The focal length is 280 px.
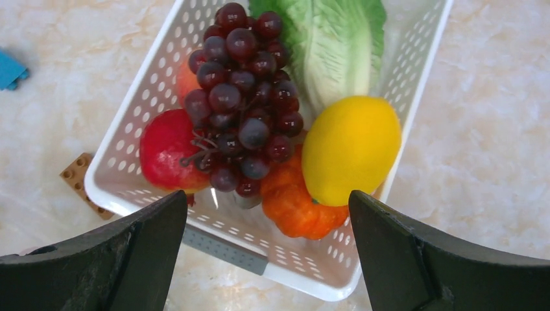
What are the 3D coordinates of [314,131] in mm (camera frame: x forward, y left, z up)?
(189, -27, 18)

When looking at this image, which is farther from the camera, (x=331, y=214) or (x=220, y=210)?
(x=220, y=210)

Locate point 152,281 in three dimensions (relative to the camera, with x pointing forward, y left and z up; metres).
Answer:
(0.105, 0.046, -0.047)

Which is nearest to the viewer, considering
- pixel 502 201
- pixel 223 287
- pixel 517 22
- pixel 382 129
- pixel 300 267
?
pixel 382 129

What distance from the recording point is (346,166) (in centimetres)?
17.8

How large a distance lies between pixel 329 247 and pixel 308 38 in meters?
0.180

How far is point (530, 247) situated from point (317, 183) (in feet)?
0.910

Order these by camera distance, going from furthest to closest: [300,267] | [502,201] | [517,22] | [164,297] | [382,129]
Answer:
[517,22] > [502,201] > [300,267] > [382,129] > [164,297]

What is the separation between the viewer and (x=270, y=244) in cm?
25.4

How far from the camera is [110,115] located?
0.951 feet

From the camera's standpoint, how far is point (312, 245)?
0.278m

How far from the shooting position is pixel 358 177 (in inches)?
7.09

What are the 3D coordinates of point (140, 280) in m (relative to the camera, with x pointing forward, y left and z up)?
(0.095, 0.046, -0.042)

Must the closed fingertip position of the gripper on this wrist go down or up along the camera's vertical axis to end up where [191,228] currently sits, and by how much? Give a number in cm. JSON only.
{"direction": "down", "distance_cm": 3.1}

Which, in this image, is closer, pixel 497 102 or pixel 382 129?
pixel 382 129

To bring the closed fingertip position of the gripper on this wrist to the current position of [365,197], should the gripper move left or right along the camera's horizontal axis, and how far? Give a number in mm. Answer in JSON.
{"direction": "right", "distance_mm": 46}

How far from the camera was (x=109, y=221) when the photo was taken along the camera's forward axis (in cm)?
27.5

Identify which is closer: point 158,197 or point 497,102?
point 158,197

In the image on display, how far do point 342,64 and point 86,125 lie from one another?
0.260 m

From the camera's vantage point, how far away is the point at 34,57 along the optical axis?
29.4cm

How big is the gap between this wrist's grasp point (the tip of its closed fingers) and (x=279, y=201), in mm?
72

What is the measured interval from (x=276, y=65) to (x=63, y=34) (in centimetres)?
25.5

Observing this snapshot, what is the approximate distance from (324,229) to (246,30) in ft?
0.522

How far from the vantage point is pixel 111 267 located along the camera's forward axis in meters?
0.078

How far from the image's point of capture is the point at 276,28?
0.209 metres

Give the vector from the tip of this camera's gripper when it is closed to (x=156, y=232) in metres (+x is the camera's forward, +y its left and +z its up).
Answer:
(-0.041, 0.042, -0.009)

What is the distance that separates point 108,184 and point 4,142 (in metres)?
0.167
